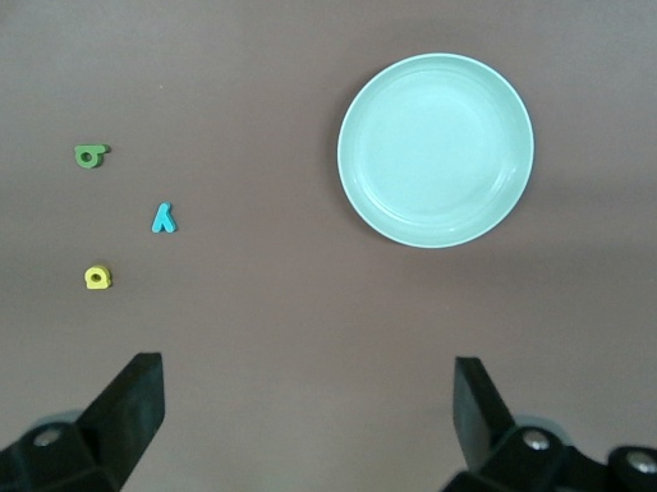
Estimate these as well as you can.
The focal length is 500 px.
- Right or left: which way to slide the gripper toward the green plate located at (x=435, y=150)?
- Right
- Tell me whether the hand should shift up or down, as the wrist camera sees it, to point at the green plate.
- Up
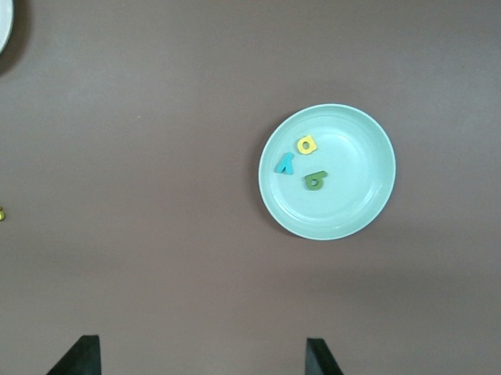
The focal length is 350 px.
- Right or left: which way to slide the gripper toward the plate located at (x=330, y=205)?
- Right
- Tell me whether the hand should shift up or down, as the wrist camera sees it, to point at the plate located at (x=330, y=205).
- Up
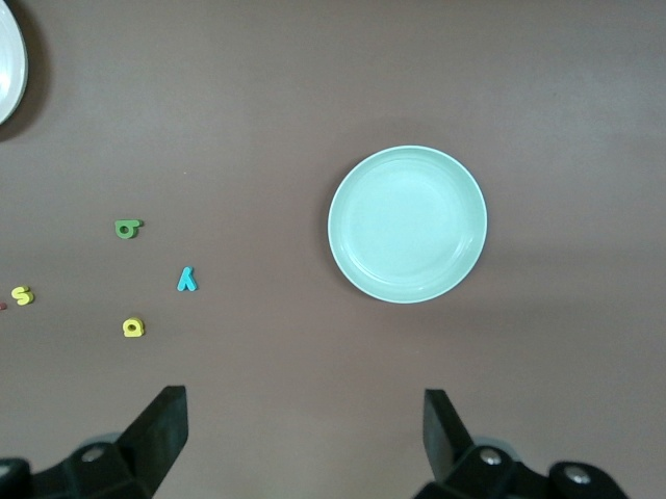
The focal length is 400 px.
- Right or left: which way to slide the gripper toward the green plate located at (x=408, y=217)?
- Right
- Tell me whether the hand should shift up or down, as the wrist camera sees it, to point at the green plate.
- Up
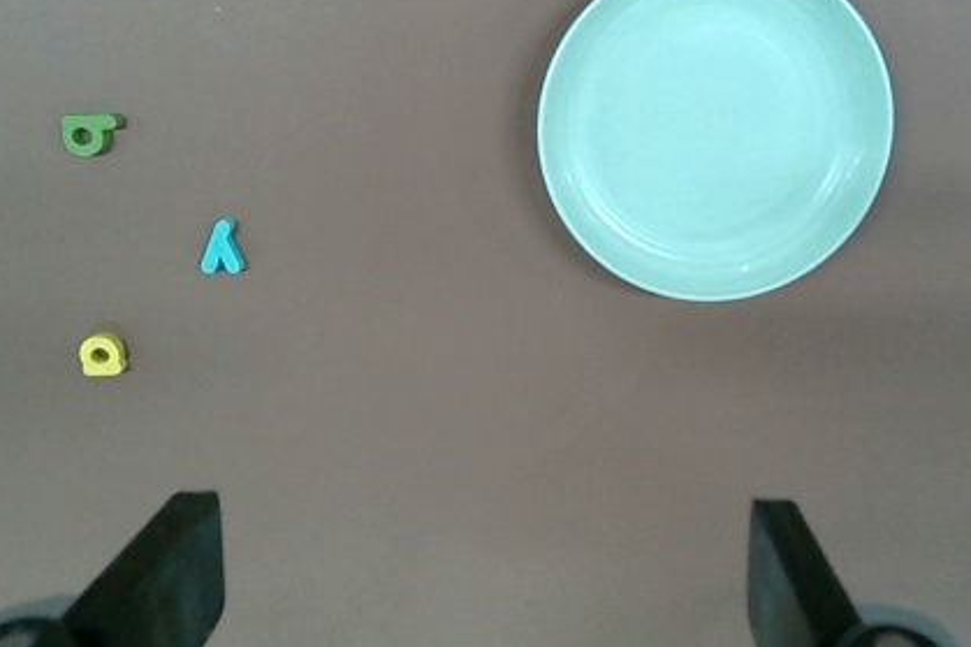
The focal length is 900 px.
- Right or left: which way to slide the gripper toward the green plate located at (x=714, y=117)?
- Right
- Tell me whether the hand should shift up or down, as the wrist camera sees it, to point at the green plate.
- Up
